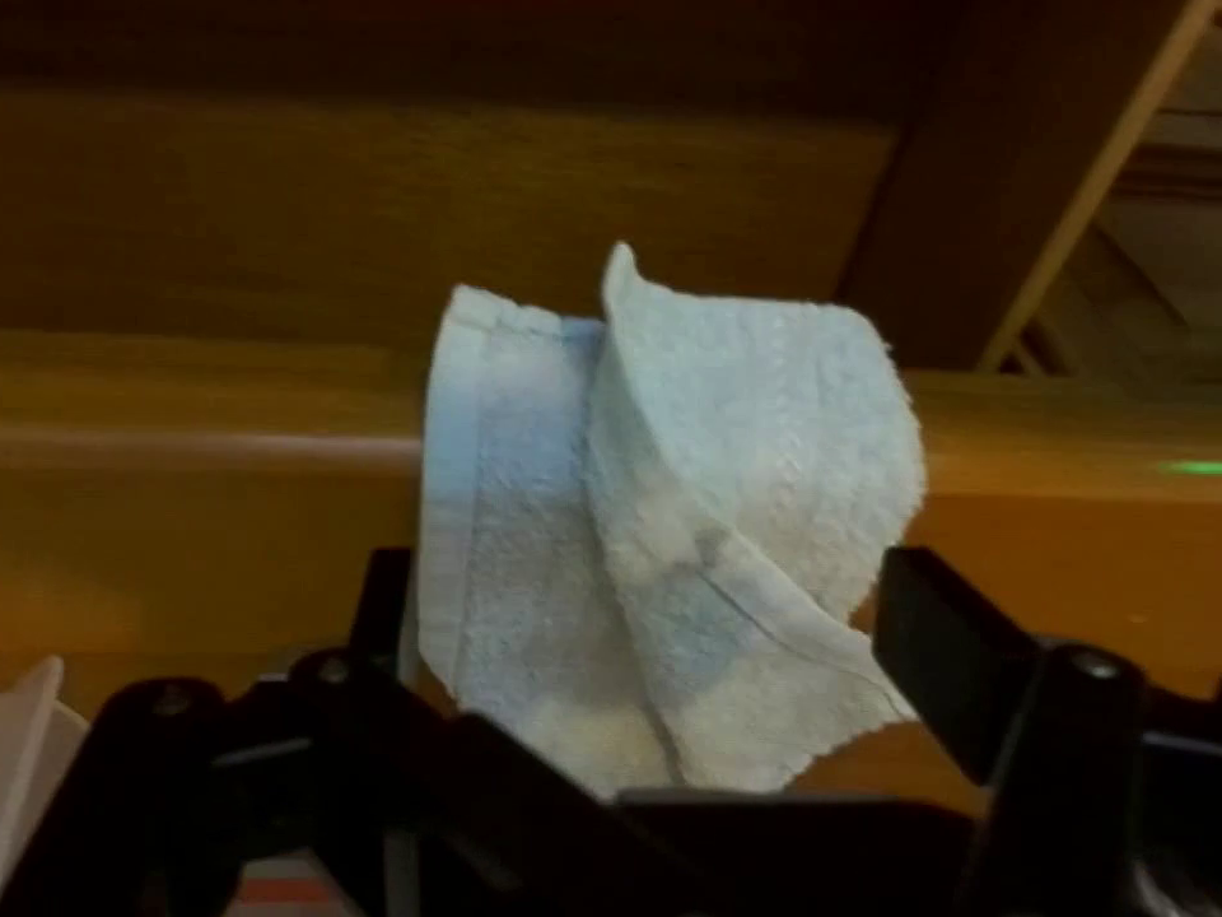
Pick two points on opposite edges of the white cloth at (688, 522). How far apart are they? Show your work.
True span ≈ 12.4 cm
Edges: (423, 509), (901, 534)
Span in pixels = √((901 - 423)² + (534 - 509)²) = 479 px
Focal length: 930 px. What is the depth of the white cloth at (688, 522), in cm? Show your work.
Distance = focal length × true span / span in pixels = 930 × 12.4 / 479 = 24.1 cm
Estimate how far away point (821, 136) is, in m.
0.429
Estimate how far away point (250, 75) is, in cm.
40.2
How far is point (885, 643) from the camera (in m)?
0.160
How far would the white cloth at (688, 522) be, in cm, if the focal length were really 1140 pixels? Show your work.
Distance = focal length × true span / span in pixels = 1140 × 12.4 / 479 = 29.5 cm
